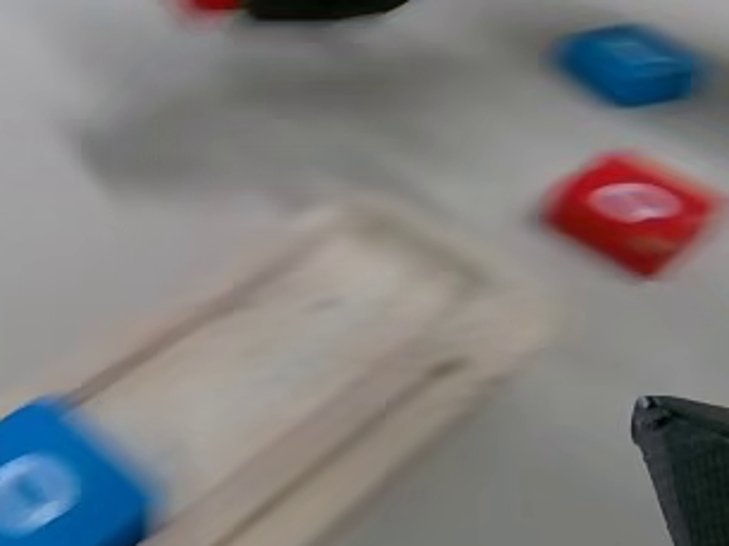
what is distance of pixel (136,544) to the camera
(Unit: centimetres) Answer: Around 14.6 cm
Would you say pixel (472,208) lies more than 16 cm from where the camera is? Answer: Yep
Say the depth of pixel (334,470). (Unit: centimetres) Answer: Around 16.4 cm
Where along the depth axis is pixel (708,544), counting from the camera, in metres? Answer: Around 0.092 m
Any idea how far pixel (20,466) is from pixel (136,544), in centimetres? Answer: Around 2.3 cm
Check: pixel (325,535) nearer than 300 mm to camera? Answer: Yep
